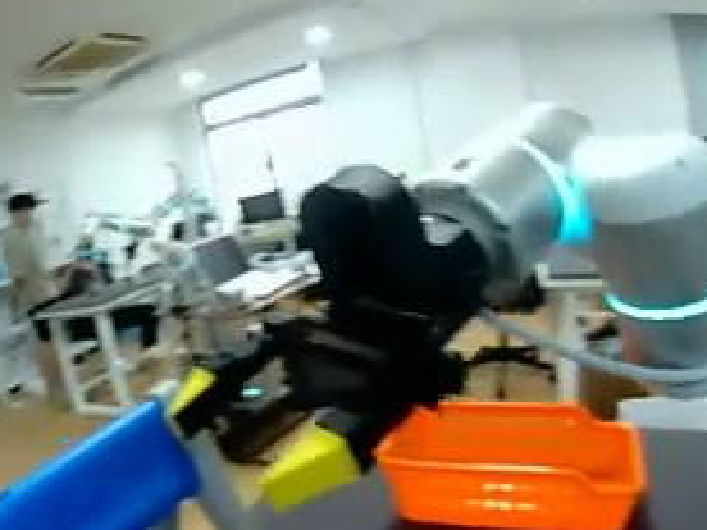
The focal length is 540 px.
- Tell me how far into the scene the spot at column 11, row 162 sits, measured from the camera. I need it in feet. Tell me briefly.
- Around 13.9 feet.
- How much farther away does the spot at column 221, row 180 sit than the spot at column 552, row 26, in feet? Tell me briefly.
- Something like 5.6 feet.
- What's the distance from my viewpoint to the spot at column 590, row 523, in feet? Tell me briefly.
- Around 1.6 feet.
- Can you tell if the spot at column 508, row 11 is more than 8.8 feet away from the camera? Return a boolean.
- true
- Distance between the spot at column 262, row 188 and the spot at column 221, row 180 please
I need it in feet. Tell me briefly.
- Approximately 1.9 feet.
- The spot at column 326, row 55 to the spot at column 552, row 26, how far, in feet? Tell me briefly.
- Roughly 7.6 feet.
- depth from camera for the spot at column 326, row 55
I need it in feet. Tell me briefly.
- 18.0 feet, roughly.
- What distance is the spot at column 262, row 188 from the camera at, in feet? Answer in a sentence.
- Its depth is about 20.4 feet.
